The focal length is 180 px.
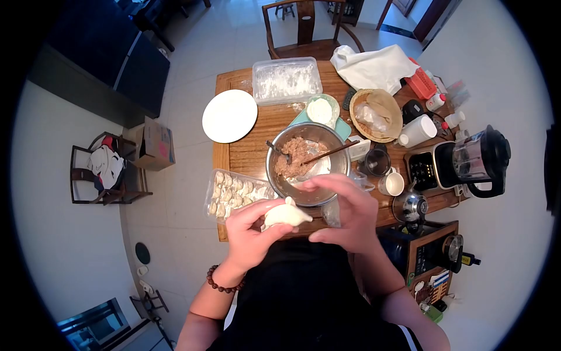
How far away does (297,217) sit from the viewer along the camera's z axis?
20.7 centimetres

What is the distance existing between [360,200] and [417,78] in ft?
3.26

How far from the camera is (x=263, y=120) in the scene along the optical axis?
71.2cm

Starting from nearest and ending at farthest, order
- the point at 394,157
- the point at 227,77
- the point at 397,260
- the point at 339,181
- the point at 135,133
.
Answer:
the point at 339,181
the point at 394,157
the point at 227,77
the point at 397,260
the point at 135,133

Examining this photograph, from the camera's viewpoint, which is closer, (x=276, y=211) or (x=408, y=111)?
(x=276, y=211)

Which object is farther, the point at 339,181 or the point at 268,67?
the point at 268,67

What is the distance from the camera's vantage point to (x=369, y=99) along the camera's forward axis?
67.8cm

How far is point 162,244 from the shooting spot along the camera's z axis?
4.981ft

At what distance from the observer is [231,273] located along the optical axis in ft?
0.81

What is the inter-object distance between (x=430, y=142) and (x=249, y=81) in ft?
2.87

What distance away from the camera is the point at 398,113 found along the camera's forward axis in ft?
2.04

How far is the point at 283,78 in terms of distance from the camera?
27.72 inches

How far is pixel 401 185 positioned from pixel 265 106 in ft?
2.06

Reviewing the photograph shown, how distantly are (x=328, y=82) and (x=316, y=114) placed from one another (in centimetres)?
17.9

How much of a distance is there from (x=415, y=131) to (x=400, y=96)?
273 mm

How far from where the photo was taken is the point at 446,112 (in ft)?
2.23

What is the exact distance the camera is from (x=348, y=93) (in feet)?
2.29

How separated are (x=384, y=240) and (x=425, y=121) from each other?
3.198ft

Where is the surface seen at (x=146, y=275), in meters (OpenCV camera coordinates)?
(-1.705, 1.279, 1.424)

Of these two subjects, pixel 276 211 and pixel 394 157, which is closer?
pixel 276 211

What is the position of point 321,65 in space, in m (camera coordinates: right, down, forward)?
(0.179, -0.520, 0.762)

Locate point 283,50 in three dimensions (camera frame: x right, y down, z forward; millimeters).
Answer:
(-9, -934, 1160)

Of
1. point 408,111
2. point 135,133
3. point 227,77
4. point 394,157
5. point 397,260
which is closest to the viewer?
point 408,111
